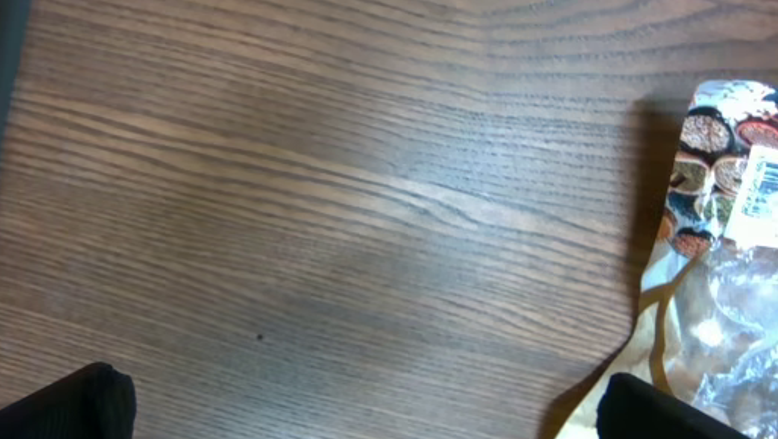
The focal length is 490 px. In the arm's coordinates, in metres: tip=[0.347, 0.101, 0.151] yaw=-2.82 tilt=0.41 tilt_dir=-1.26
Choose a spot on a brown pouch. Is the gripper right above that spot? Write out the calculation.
Brown pouch: pixel (724, 295)
Going straight down, the gripper lands at: (358, 272)
Gap right in the picture ≈ 0.170 m
Gap up in the picture ≈ -0.005 m
Picture right, in the arm's axes = (cos(yaw), sin(yaw)) = (cos(-2.82), sin(-2.82)) = (-0.949, -0.316)
Picture up, in the arm's axes = (-sin(yaw), cos(yaw)) = (0.316, -0.949)
Move = gap right × picture right + gap up × picture up = 0.170 × (-0.949, -0.316) + (-0.005) × (0.316, -0.949) = (-0.163, -0.049) m
Goal = tip + move = (0.347, 0.101) + (-0.163, -0.049) = (0.184, 0.052) m
Distance to move = √((-0.163)² + (-0.049)²) = 0.170 m
Lined up (within 0.02 m)? 0.170 ≥ 0.02, so no
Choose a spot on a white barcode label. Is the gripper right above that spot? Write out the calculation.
White barcode label: pixel (774, 187)
Going straight down, the gripper lands at: (358, 272)
Gap right in the picture ≈ 0.177 m
Gap up in the picture ≈ 0.045 m
Picture right, in the arm's axes = (cos(yaw), sin(yaw)) = (cos(-2.82), sin(-2.82)) = (-0.949, -0.316)
Picture up, in the arm's axes = (-sin(yaw), cos(yaw)) = (0.316, -0.949)
Move = gap right × picture right + gap up × picture up = 0.177 × (-0.949, -0.316) + 0.045 × (0.316, -0.949) = (-0.154, -0.099) m
Goal = tip + move = (0.347, 0.101) + (-0.154, -0.099) = (0.193, 0.002) m
Distance to move = √((-0.154)² + (-0.099)²) = 0.183 m
Lined up (within 0.02 m)? 0.183 ≥ 0.02, so no
